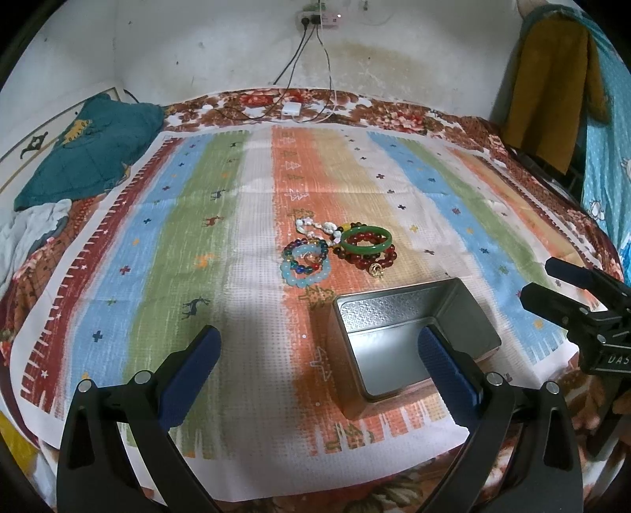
<question>Check: the spot at pixel column 202, row 407 nearer than 8 centimeters to camera? Return a boolean.</question>
<answer>false</answer>
<question>What's the camera's distance to the spot at pixel column 452, row 246 in cm?</question>
<answer>From where the picture was taken, the spot at pixel column 452, row 246 is about 36.9 centimeters away.</answer>
<question>For the spot at pixel column 249, row 219 and the spot at pixel column 420, row 173, which is farther from the camera?</question>
<answer>Comparing the spot at pixel column 420, row 173 and the spot at pixel column 249, row 219, the more distant object is the spot at pixel column 420, row 173.</answer>
<question>What depth does the camera see the spot at pixel column 369, row 461 at in cm?</question>
<answer>From the look of it, the spot at pixel column 369, row 461 is 15.3 centimeters from the camera.</answer>
